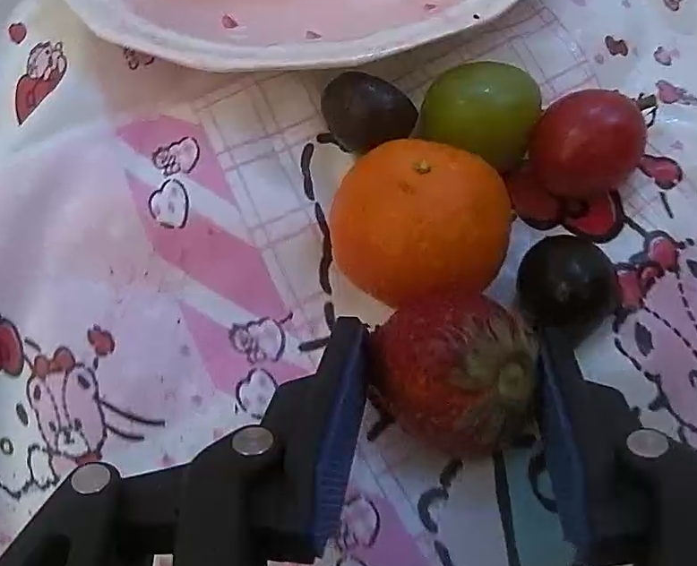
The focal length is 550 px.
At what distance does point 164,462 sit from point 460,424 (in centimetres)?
7.6

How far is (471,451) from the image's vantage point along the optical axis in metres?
0.110

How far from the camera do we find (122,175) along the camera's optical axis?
0.471ft

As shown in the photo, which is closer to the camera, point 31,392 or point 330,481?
point 330,481

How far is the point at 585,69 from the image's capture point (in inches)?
6.00

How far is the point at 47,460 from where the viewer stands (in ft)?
0.417

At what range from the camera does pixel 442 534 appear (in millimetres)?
110

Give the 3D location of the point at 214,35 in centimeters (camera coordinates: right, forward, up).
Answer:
(-4.4, 15.4, 7.3)

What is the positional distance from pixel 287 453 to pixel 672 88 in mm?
159

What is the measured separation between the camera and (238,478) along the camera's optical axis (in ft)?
0.251

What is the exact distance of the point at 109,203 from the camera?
0.463 ft

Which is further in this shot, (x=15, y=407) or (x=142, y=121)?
(x=142, y=121)

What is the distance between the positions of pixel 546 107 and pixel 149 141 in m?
0.113

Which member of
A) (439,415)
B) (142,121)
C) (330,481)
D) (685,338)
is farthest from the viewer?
(142,121)

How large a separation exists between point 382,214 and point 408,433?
0.048 m

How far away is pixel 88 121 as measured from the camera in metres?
0.148

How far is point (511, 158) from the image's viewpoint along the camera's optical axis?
0.446 feet

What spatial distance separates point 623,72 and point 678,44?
0.095 feet

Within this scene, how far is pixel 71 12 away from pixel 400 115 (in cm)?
12.4

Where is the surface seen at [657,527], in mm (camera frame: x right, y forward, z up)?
(37, 57, -33)

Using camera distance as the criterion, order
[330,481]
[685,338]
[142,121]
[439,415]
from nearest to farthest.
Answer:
[330,481] → [439,415] → [685,338] → [142,121]

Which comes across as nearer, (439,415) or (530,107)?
(439,415)

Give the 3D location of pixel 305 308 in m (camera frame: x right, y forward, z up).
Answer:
(-0.011, 0.144, -0.007)
